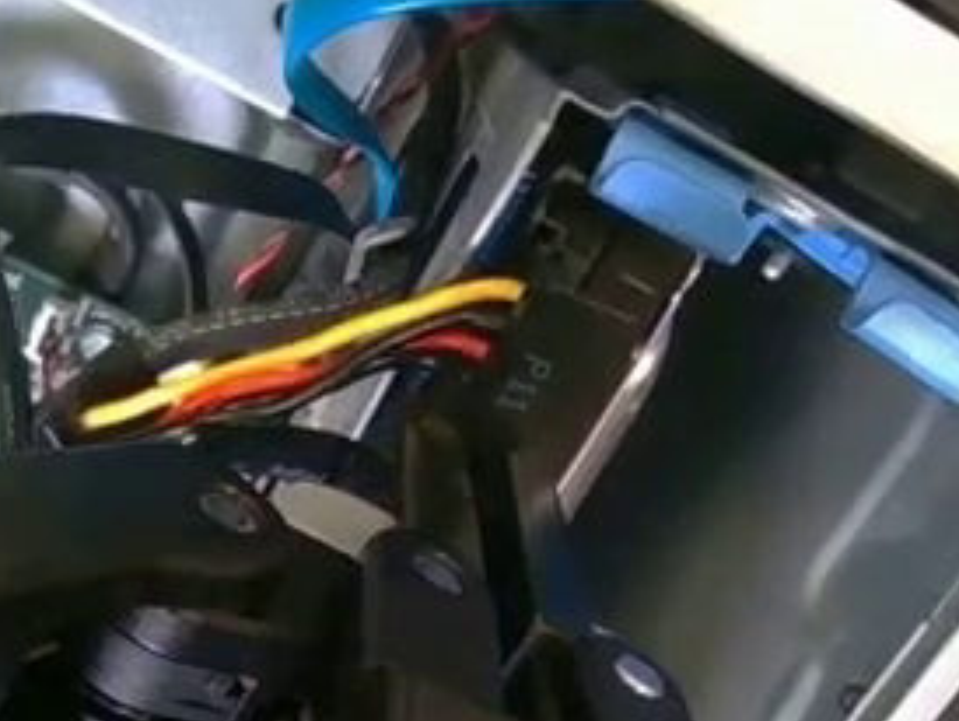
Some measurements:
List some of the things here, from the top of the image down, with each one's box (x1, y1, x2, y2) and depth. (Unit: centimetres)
black cable: [63, 175, 150, 301]; 27.7 cm
black cable: [158, 192, 214, 315]; 28.3 cm
yellow and red wire: [77, 276, 525, 438]; 14.2 cm

